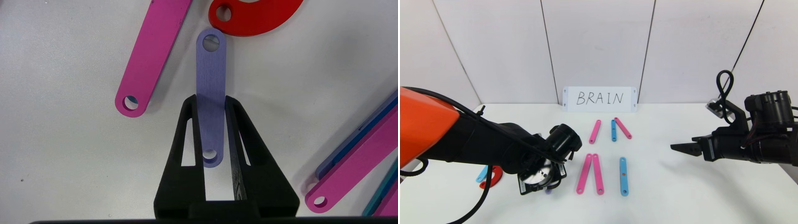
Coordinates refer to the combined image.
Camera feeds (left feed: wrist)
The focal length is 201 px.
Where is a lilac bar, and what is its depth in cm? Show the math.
Location: (211, 78)
Edges: (209, 167), (211, 28)
Size in the image = √((211 - 209)² + (167 - 28)²) = 139 px
Actual size ≈ 8.5 cm
Distance from the camera = focal length × actual size / size in the image = 201 × 8.5 / 139 = 12.3 cm
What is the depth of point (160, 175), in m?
0.15
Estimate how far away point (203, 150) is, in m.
0.13
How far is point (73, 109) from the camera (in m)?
0.14
